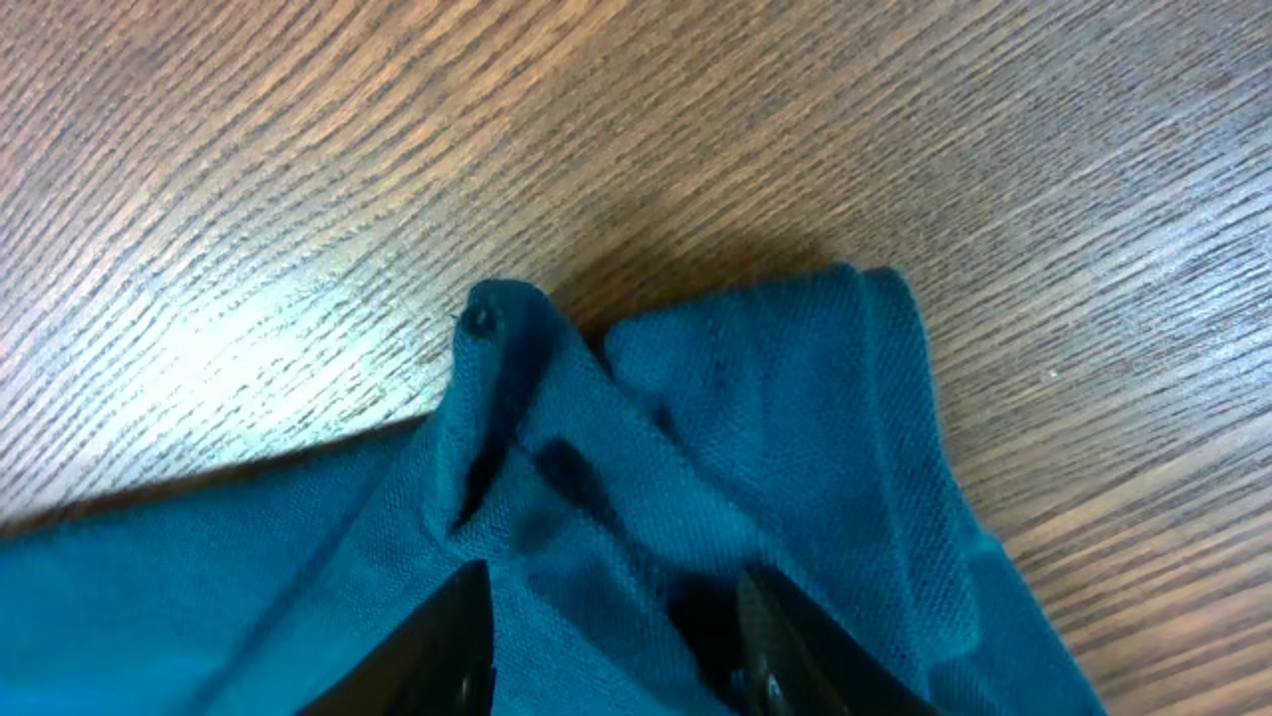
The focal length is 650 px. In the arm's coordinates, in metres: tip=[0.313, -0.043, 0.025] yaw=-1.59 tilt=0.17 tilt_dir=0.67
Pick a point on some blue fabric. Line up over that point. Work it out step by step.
Blue fabric: pixel (690, 454)
Where the gripper would land: (638, 542)
Offset right in the image ~ 0.008 m
Offset up in the image ~ 0.014 m
Image right, in the arm's axes = (cos(yaw), sin(yaw)) = (cos(-1.59), sin(-1.59)) = (-0.019, -1.000)
Image up, in the arm's axes = (-sin(yaw), cos(yaw)) = (1.000, -0.019)
Move = offset right * image right + offset up * image up = 0.008 * (-0.019, -1.000) + 0.014 * (1.000, -0.019) = (0.014, -0.008) m
Goal = tip + move = (0.313, -0.043) + (0.014, -0.008) = (0.327, -0.051) m
Distance to move = sqrt(0.014**2 + (-0.008)**2) = 0.016 m
Lined up already (within 0.02 m)? 0.016 < 0.02, so yes
